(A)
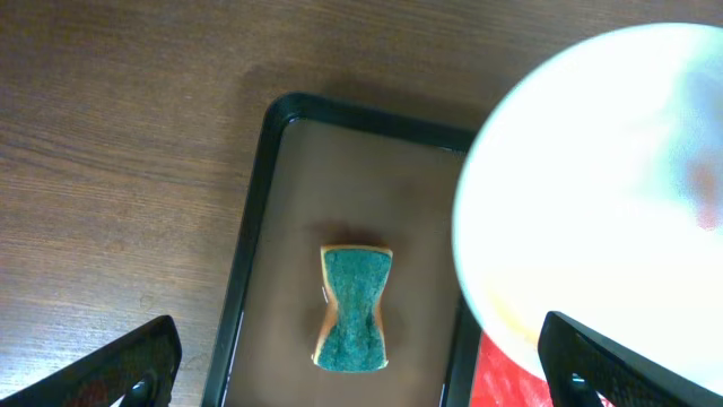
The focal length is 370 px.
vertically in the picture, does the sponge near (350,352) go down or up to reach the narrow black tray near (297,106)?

up

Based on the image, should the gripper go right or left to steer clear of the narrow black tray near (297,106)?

right

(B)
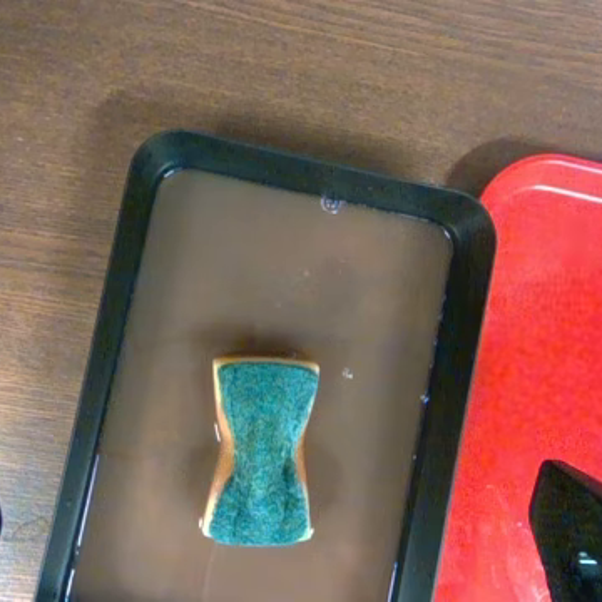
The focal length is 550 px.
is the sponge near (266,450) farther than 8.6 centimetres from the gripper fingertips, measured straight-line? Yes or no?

yes

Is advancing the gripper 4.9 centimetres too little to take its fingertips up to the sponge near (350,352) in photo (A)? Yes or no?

yes

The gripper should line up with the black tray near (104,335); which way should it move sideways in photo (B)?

left

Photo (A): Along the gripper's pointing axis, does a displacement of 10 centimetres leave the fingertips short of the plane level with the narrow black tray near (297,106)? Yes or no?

yes

